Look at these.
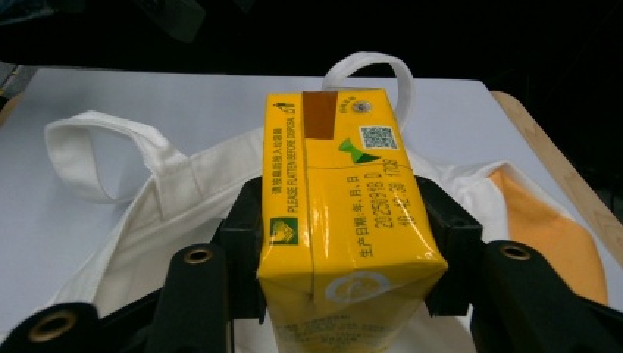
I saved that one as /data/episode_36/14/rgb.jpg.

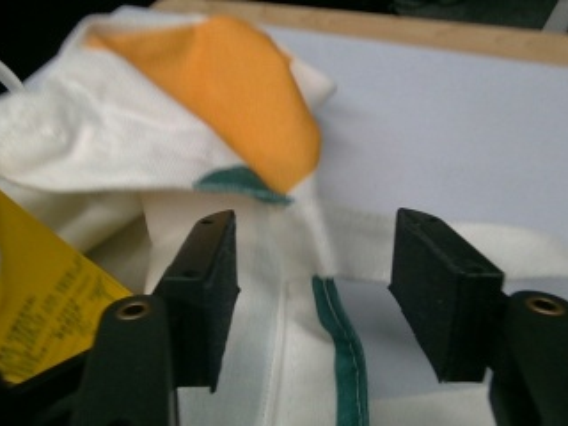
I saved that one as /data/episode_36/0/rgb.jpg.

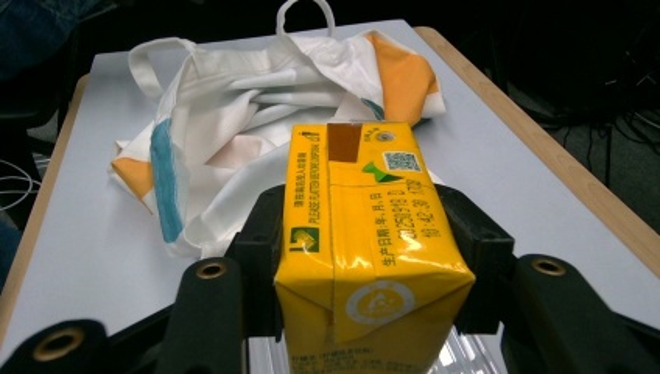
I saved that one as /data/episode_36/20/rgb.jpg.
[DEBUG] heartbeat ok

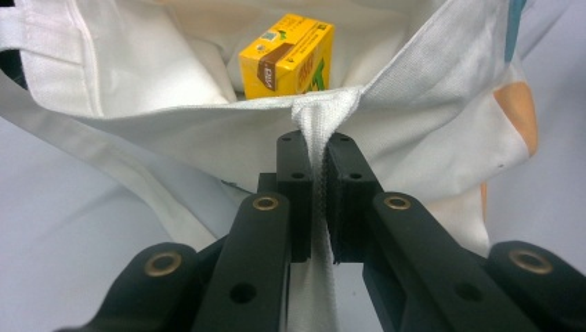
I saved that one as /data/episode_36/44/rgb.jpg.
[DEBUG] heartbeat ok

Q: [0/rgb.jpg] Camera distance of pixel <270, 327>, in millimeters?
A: 125 mm.
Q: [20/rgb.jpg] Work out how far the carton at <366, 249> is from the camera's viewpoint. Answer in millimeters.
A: 71 mm.
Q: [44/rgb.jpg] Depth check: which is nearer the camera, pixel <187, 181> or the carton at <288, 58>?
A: The carton at <288, 58>.
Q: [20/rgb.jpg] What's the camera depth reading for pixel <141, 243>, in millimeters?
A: 300 mm.
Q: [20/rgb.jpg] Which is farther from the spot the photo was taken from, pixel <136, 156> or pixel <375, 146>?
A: Pixel <136, 156>.
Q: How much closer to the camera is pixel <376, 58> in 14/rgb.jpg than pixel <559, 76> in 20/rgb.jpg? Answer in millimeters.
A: 1197 mm.
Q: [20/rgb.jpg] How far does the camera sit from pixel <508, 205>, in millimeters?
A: 330 mm.
